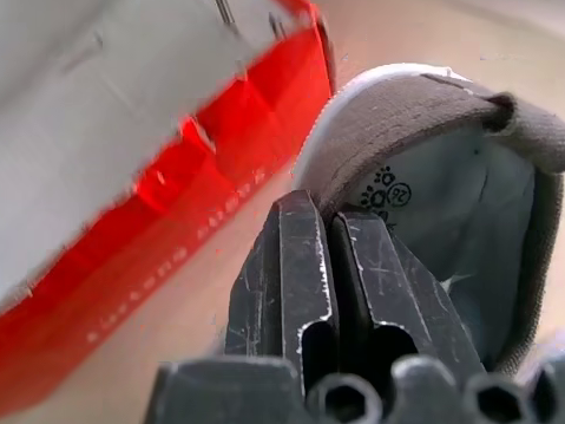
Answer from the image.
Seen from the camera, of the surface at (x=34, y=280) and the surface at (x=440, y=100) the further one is the surface at (x=34, y=280).
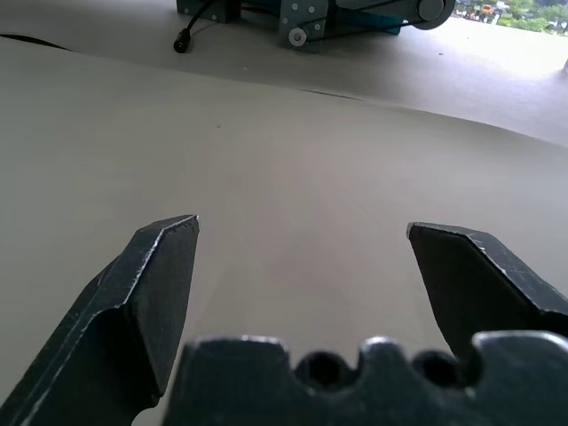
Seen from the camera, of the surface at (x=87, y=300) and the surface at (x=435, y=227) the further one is the surface at (x=435, y=227).
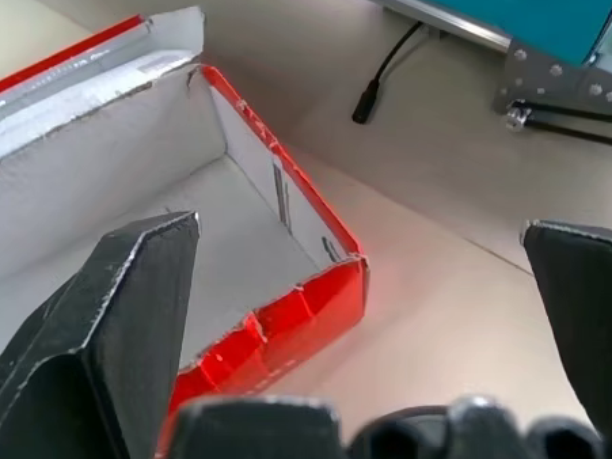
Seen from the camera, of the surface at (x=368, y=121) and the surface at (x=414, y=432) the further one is the surface at (x=368, y=121).
